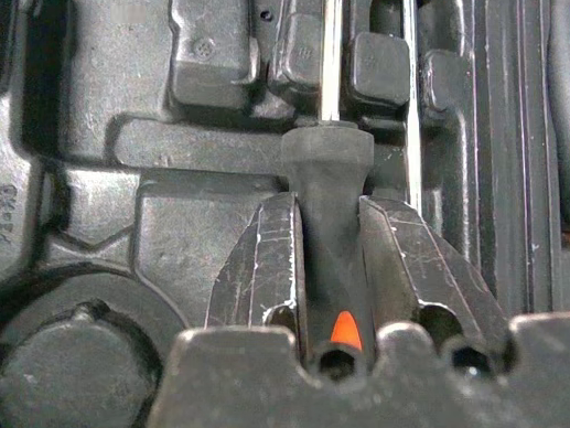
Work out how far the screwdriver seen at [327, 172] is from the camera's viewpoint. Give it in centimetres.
9.9cm
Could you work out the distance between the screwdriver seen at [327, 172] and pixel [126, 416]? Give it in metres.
0.068m
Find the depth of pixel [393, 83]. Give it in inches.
4.6in
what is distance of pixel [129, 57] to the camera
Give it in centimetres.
11.8cm
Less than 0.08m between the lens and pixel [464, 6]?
no
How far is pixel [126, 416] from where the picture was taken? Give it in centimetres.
9.4cm
